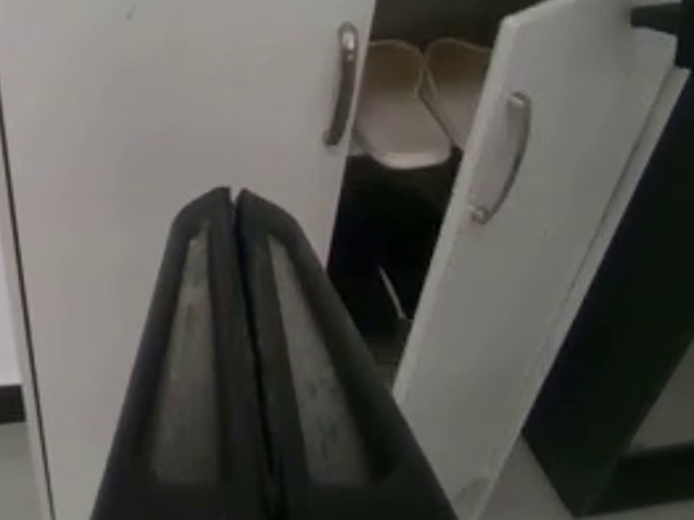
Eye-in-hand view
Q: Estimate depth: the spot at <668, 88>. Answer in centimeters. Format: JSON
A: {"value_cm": 80.5}
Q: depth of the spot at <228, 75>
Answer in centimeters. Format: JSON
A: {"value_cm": 63.0}
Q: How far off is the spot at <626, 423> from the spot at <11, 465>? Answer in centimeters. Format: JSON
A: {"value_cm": 84.0}
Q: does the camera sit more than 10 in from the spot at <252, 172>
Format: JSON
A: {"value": true}
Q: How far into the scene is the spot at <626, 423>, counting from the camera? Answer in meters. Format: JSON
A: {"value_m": 1.201}
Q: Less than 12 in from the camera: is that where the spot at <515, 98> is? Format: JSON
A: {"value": false}
